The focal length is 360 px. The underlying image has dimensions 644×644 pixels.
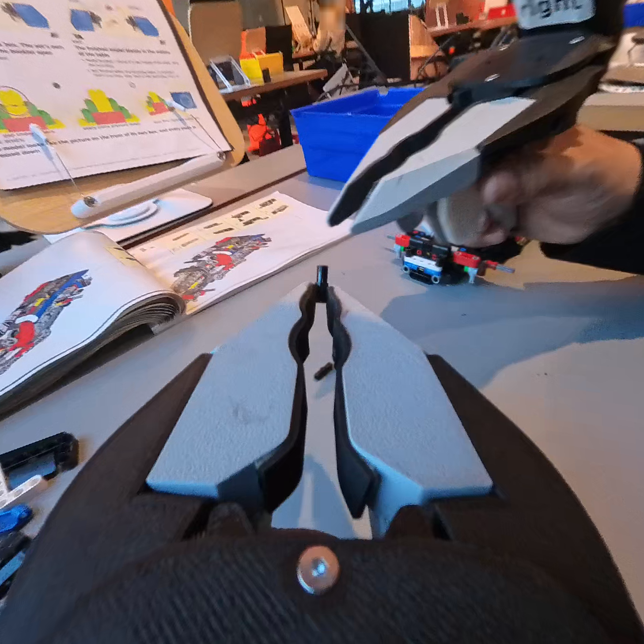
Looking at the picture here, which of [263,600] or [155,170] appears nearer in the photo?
[263,600]

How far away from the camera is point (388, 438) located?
0.239 ft

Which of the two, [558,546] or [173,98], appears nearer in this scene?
[558,546]

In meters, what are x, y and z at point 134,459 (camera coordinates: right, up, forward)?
(-0.036, -0.027, 0.069)

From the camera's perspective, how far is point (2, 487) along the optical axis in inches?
8.01

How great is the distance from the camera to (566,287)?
301mm

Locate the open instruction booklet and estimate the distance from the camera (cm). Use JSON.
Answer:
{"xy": [81, 311], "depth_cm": 29.6}

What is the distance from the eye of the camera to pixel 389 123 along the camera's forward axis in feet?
0.675

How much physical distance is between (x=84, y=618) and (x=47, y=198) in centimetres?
45.7

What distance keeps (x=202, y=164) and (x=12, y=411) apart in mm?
364

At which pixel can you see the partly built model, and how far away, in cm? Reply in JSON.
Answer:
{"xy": [435, 258], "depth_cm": 31.7}

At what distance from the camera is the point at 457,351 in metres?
0.258

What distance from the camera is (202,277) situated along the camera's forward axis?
0.373 meters

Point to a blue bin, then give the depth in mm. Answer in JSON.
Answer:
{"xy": [349, 127], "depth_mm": 505}

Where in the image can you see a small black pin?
(320, 278)

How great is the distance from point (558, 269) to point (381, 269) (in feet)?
0.520

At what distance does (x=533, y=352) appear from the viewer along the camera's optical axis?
9.78 inches

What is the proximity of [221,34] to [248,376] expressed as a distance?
2225 mm

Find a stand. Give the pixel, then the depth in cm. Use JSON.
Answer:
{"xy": [50, 49], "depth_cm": 39.9}

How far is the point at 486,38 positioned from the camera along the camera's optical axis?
3623mm

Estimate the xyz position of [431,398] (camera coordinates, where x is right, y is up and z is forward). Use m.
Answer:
(0.025, -0.018, 0.082)
